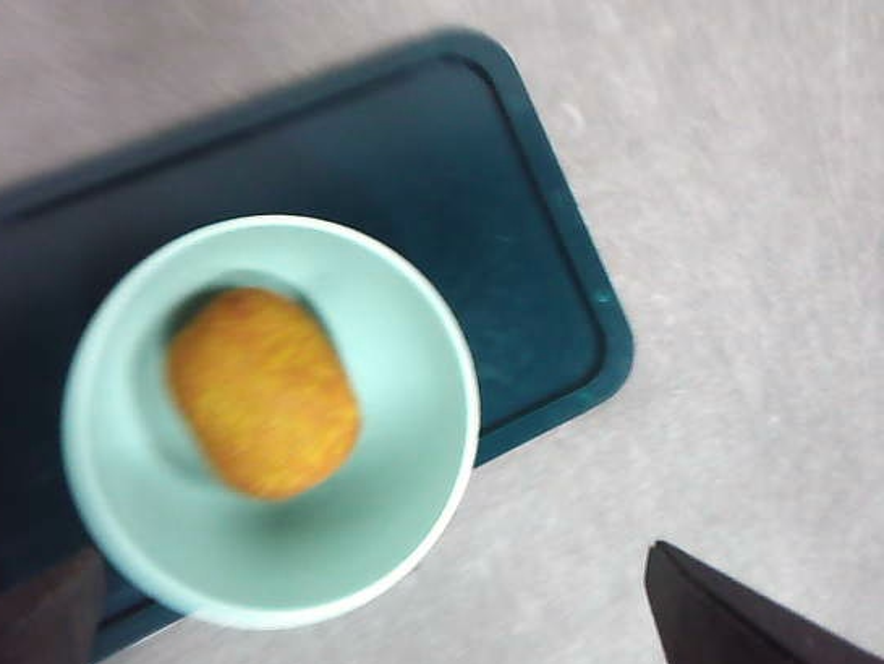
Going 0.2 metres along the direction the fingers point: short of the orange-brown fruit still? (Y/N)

N

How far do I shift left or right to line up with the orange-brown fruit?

Best guess: 0.036 metres left.

